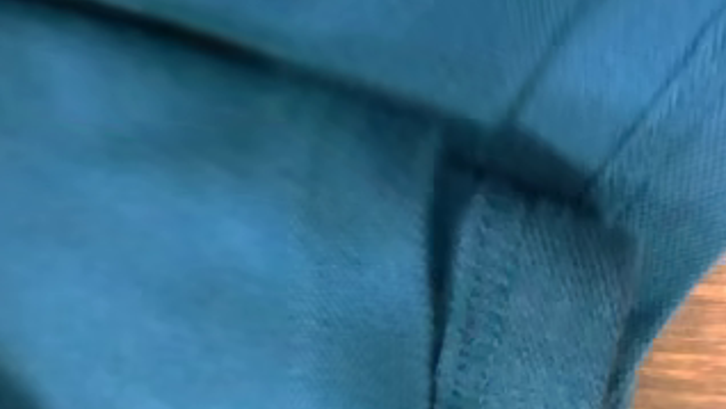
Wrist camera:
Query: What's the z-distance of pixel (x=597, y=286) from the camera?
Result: 11.0 cm.
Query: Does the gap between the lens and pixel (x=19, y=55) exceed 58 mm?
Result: Yep.
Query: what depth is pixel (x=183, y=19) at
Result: 12.9 cm.
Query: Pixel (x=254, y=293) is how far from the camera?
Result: 13.0 cm.
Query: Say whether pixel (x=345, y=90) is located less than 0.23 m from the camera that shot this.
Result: Yep.
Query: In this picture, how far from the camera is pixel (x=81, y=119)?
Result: 13.8 cm.
